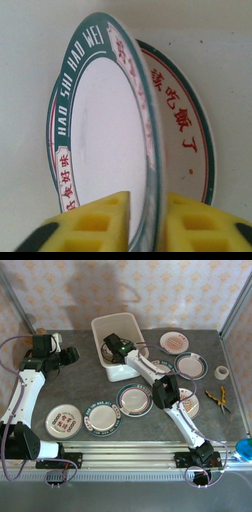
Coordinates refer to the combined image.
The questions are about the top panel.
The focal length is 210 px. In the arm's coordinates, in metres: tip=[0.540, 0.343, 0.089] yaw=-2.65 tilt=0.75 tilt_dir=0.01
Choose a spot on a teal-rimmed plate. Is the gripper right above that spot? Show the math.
Teal-rimmed plate: pixel (102, 136)
Going straight down, the gripper lands at: (191, 174)
Gap right in the image ≈ -0.072 m
Gap up in the image ≈ 0.016 m
Image right, in the arm's axes = (cos(yaw), sin(yaw)) = (cos(-2.65), sin(-2.65)) = (-0.882, -0.472)
Image up, in the arm's axes = (-sin(yaw), cos(yaw)) = (0.472, -0.882)
Move = gap right × image right + gap up × image up = -0.072 × (-0.882, -0.472) + 0.016 × (0.472, -0.882) = (0.071, 0.020) m
New position = tip + move = (0.540, 0.343) + (0.071, 0.020) = (0.611, 0.363) m
Length of the move = √(0.071² + 0.020²) = 0.074 m
Lined up (within 0.02 m)? 0.074 ≥ 0.02, so no
